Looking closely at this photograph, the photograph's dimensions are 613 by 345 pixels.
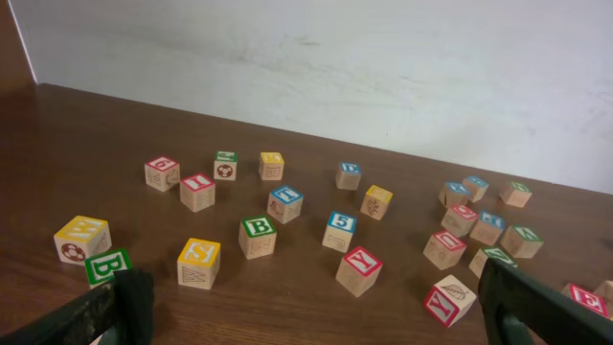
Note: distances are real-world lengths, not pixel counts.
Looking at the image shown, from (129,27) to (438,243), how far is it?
61.1 cm

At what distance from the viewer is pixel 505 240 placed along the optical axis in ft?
1.357

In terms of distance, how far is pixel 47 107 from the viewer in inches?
20.76

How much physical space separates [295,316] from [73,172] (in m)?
0.335

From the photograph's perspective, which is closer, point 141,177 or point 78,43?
point 141,177

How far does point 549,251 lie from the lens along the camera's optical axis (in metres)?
0.431

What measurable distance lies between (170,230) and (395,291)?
247mm

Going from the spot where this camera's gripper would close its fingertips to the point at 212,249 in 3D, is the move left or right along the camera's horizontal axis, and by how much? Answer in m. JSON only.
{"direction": "left", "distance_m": 0.085}

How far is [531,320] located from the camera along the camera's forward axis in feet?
0.221

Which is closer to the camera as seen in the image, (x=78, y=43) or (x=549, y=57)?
(x=549, y=57)

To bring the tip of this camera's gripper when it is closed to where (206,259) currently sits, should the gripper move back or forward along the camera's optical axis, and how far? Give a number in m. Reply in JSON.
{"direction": "forward", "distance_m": 0.178}

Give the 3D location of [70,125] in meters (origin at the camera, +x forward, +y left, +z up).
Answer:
(0.491, 0.377, 0.076)

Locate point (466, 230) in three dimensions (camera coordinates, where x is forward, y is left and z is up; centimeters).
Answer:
(42.0, -21.8, -7.8)

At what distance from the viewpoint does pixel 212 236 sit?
33.9 cm

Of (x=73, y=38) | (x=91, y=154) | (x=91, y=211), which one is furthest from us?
(x=73, y=38)

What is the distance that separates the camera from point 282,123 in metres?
0.621

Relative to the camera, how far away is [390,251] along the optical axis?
1.220 ft

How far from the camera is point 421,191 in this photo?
512 mm

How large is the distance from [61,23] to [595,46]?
924mm

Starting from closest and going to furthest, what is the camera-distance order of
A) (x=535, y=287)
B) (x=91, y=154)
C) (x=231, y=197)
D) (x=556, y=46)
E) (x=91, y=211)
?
(x=535, y=287) → (x=91, y=211) → (x=231, y=197) → (x=91, y=154) → (x=556, y=46)

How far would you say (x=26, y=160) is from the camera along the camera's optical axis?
39.5 centimetres

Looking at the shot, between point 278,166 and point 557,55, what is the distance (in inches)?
20.10

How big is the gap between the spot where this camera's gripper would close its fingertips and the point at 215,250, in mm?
208

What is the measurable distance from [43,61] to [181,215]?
0.503 m

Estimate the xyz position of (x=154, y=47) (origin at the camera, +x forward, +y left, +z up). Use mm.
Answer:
(566, 279, 230)

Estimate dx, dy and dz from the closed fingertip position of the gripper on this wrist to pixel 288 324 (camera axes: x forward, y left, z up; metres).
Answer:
(0.171, 0.015, -0.097)
